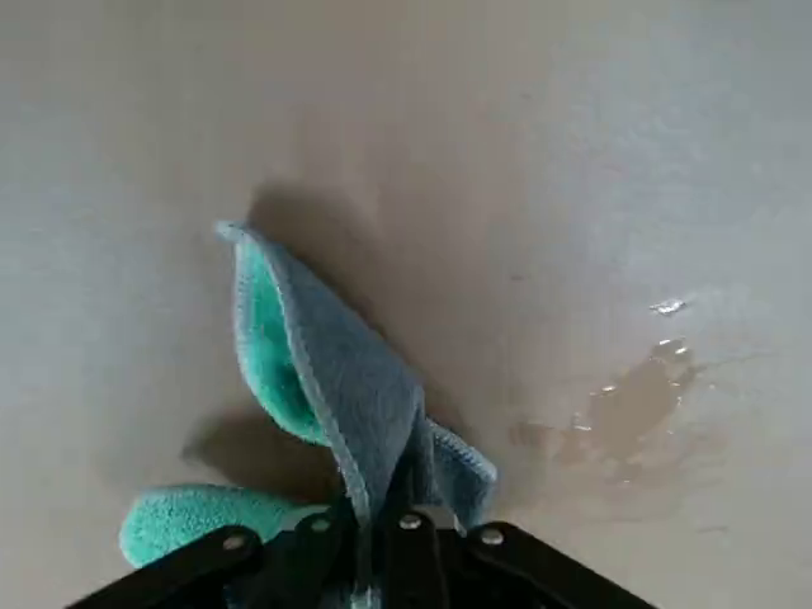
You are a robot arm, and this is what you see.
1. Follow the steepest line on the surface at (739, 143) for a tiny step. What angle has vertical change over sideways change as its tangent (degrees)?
0
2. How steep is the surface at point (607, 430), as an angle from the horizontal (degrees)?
0
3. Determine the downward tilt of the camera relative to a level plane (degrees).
64
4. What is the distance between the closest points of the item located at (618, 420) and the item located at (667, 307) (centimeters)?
1.0
